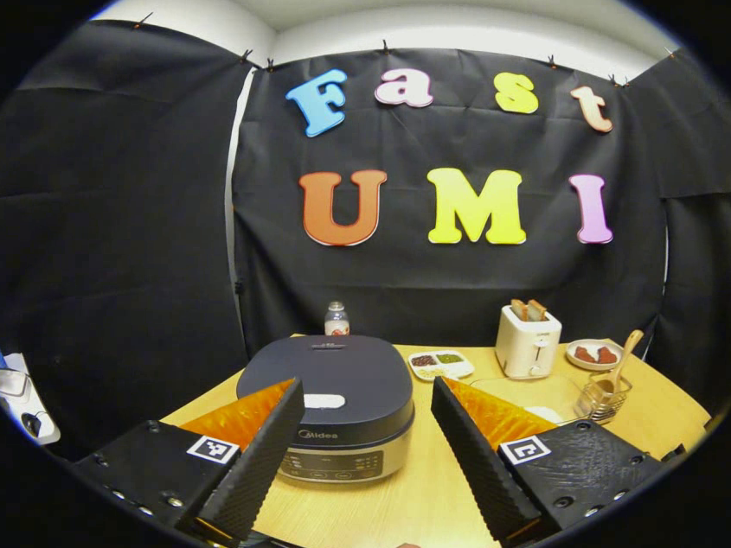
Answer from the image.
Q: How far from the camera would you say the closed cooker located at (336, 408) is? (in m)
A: ~0.234 m
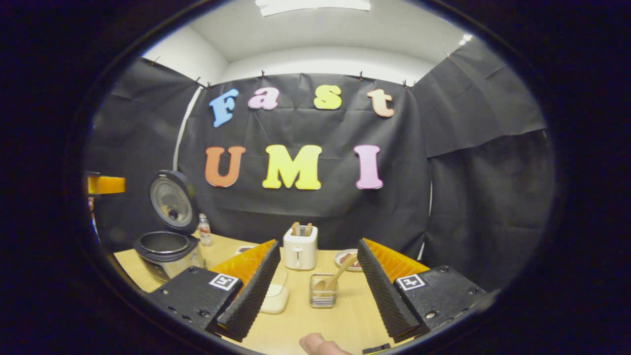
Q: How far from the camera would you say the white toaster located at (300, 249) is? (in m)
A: ~0.534 m
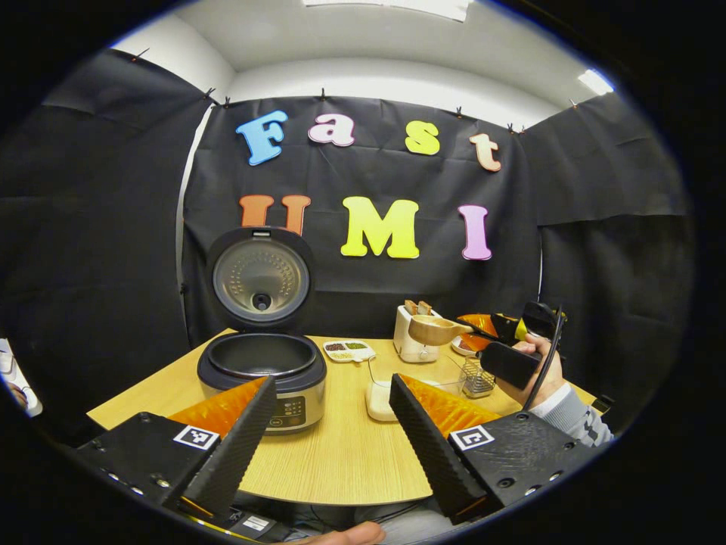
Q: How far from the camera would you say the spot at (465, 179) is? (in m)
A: ~0.990 m
